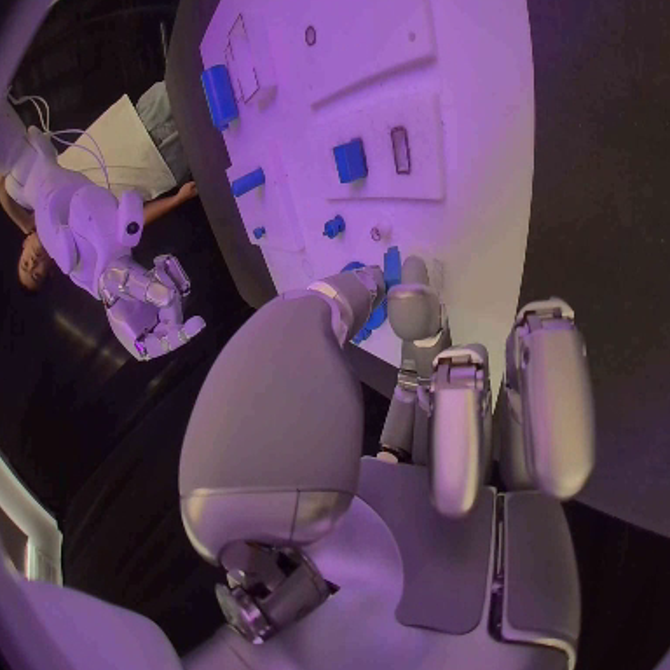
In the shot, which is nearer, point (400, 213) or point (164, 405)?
point (400, 213)

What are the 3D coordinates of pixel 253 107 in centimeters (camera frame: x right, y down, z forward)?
(-10.1, -20.5, 21.7)

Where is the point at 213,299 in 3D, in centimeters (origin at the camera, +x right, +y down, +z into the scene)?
(-70.1, -15.7, 127.8)

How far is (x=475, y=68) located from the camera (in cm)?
7.5

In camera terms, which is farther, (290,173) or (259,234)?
(259,234)

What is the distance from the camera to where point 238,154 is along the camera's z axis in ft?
0.967

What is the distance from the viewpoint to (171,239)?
1.027 m

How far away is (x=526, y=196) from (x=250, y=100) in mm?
244

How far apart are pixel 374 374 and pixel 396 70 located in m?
0.285

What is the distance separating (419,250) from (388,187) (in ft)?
0.147

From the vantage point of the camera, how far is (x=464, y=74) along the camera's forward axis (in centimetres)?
8.0

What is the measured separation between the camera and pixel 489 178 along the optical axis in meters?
0.102

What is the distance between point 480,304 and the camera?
0.487 feet

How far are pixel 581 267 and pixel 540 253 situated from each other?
0.088ft

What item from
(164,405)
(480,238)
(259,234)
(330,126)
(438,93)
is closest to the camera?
(438,93)

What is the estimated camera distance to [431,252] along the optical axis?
6.25 inches

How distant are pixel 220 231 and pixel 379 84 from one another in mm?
599

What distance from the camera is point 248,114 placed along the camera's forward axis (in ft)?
0.755

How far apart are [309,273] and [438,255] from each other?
19.4 centimetres

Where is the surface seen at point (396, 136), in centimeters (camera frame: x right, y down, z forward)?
(3.5, -9.8, 12.3)

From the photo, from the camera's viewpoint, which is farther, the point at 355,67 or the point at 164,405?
the point at 164,405

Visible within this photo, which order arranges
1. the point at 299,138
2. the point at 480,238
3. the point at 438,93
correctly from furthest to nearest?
the point at 299,138
the point at 480,238
the point at 438,93

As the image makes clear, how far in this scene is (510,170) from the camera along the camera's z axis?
0.299 feet
